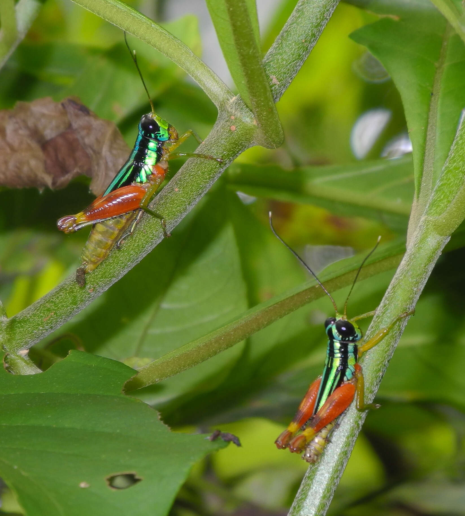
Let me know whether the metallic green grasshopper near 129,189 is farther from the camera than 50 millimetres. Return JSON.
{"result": true}
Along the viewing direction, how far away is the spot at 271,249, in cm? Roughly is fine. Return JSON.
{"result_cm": 12}
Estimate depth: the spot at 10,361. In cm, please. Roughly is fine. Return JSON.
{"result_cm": 8}
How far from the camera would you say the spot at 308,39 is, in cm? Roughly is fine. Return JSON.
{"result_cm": 8}
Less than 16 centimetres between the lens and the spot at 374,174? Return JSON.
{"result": true}
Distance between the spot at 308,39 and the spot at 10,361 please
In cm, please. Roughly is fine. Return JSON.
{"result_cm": 4}
